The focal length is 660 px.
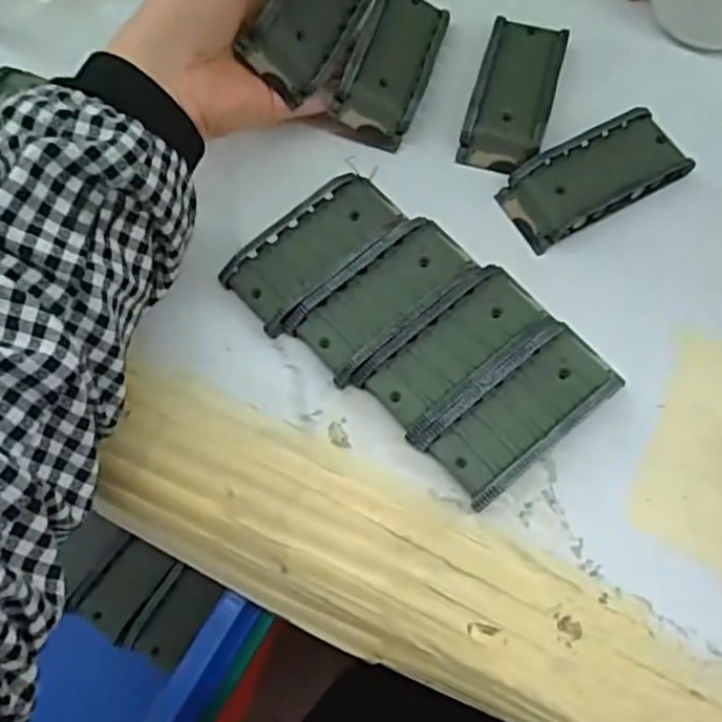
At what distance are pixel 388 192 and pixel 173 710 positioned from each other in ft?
1.047

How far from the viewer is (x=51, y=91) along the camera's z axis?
0.279 metres

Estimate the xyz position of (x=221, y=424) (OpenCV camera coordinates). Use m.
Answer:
(-0.067, 0.031, 0.318)

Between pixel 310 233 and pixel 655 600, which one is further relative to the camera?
pixel 310 233

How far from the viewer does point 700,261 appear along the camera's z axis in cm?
34.5

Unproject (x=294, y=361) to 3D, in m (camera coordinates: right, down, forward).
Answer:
(-0.033, 0.001, 0.333)

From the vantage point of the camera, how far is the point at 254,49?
1.111 feet

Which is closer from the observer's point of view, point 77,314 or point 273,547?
point 77,314

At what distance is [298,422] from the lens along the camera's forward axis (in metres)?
0.320

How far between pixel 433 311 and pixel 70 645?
0.935 feet

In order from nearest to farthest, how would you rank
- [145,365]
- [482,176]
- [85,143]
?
[85,143], [145,365], [482,176]

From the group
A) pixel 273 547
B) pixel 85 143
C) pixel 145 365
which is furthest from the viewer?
pixel 145 365

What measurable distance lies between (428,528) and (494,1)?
0.319 m

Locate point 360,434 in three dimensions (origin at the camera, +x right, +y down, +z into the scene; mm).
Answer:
(0, 36, 318)

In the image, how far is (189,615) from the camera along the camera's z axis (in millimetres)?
448

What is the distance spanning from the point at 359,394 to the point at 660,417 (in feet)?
0.476

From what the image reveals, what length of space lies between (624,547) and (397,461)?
0.361 feet

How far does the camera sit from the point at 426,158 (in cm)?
37.3

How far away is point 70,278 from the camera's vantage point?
25.7 cm

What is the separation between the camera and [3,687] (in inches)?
7.97

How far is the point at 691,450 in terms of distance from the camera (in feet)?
1.002

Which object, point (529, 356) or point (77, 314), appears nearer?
point (77, 314)

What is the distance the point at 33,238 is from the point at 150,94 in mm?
89
